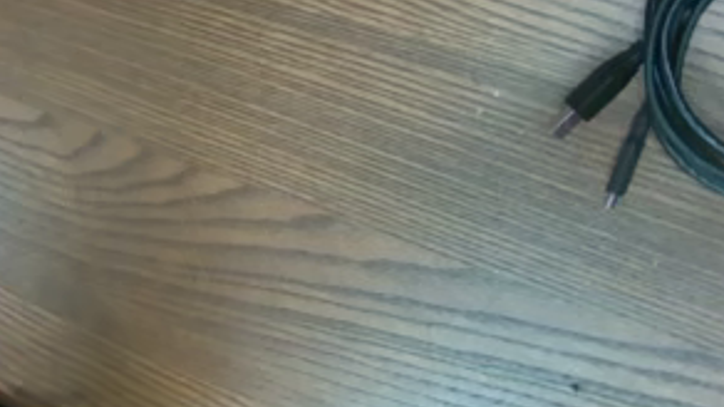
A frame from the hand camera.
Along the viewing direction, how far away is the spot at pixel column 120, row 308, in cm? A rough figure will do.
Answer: ~46 centimetres
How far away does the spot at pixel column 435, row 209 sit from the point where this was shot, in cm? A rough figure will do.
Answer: ~37 centimetres
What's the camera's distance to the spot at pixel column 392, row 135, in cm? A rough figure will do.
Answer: ~37 centimetres
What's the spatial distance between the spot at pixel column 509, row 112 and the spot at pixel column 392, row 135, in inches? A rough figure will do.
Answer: ~2 inches
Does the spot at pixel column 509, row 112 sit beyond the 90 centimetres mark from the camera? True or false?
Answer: false
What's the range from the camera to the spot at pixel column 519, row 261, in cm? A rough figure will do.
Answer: ~36 centimetres
